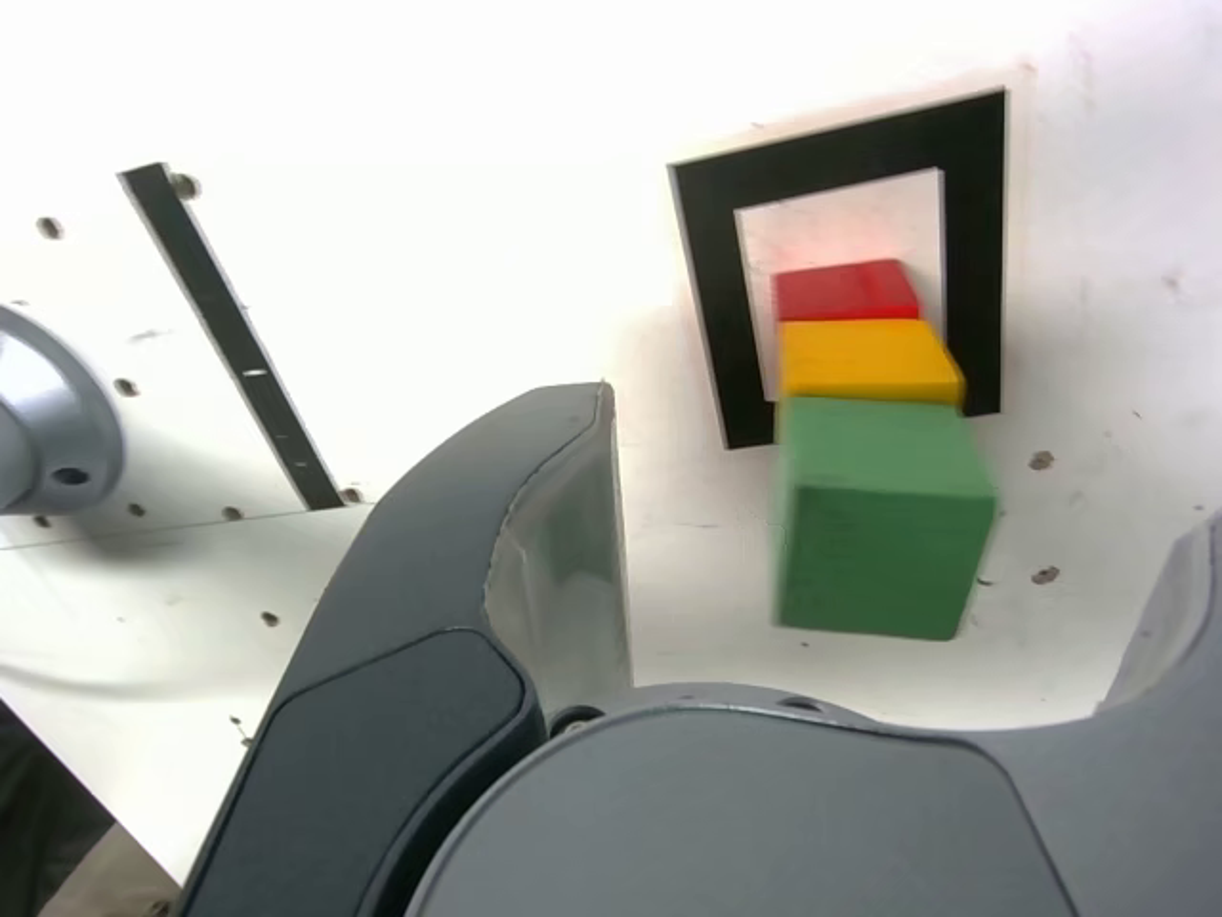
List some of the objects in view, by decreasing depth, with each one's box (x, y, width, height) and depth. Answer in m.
red cube: [771, 260, 149, 61]; 0.220 m
yellow cube: [779, 319, 185, 88]; 0.187 m
green cube: [777, 397, 220, 243]; 0.146 m

